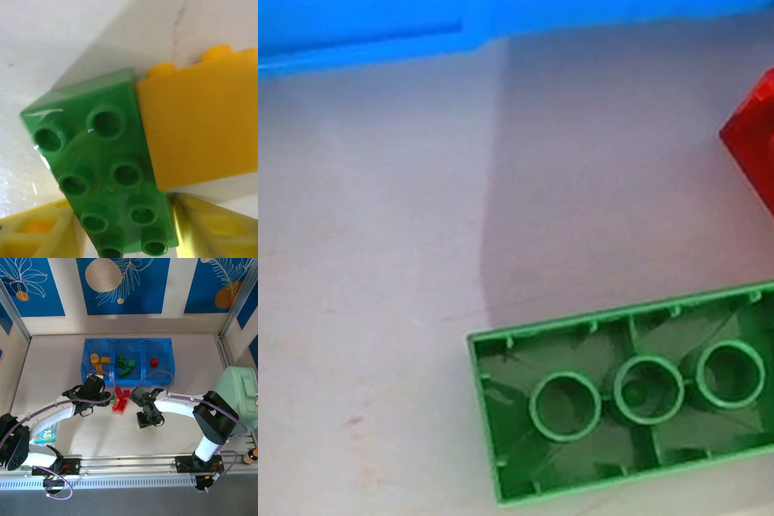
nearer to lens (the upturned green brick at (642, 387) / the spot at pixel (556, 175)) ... upturned green brick at (642, 387)
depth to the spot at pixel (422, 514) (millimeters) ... 172
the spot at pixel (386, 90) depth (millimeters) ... 191
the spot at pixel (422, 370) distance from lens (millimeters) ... 178
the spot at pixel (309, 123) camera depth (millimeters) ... 189
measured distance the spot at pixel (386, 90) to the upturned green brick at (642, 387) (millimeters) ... 85
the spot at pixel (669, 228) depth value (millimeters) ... 187
